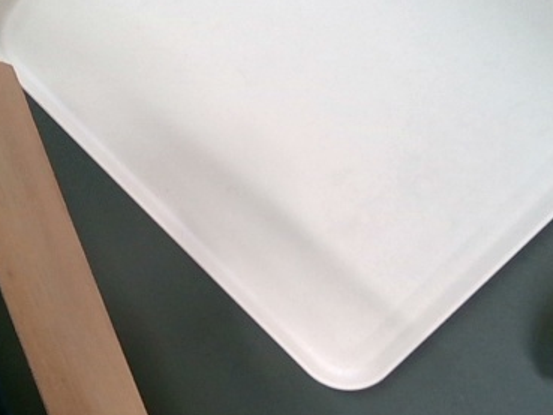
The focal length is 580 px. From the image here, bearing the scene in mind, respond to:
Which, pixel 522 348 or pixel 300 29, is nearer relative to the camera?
pixel 522 348

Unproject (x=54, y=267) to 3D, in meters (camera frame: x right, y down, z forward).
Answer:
(-0.084, 0.023, 0.213)

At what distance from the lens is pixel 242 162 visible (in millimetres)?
384

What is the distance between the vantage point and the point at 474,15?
0.348 meters

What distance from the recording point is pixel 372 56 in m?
0.363

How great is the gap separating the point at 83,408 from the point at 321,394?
0.217 m

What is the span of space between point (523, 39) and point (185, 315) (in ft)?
0.892

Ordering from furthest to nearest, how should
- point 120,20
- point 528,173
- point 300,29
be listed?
point 120,20, point 300,29, point 528,173

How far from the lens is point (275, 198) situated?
0.380m

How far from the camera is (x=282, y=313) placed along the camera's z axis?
1.250 ft

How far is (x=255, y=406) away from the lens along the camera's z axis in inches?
15.33

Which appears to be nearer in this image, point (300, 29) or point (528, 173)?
point (528, 173)

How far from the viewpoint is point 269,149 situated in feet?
1.246

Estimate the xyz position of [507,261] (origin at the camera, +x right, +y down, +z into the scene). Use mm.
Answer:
(136, 32, 349)

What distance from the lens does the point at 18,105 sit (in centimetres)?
23.8

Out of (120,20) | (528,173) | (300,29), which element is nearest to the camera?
(528,173)

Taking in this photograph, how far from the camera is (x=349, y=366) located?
0.371m

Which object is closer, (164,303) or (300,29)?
(300,29)

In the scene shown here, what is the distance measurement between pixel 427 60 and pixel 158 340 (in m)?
0.257

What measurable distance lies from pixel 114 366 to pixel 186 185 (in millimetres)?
192

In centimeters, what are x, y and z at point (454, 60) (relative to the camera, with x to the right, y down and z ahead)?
(10.4, -8.5, 35.1)

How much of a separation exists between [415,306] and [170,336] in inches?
6.69

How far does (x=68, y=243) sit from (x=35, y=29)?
25.8cm
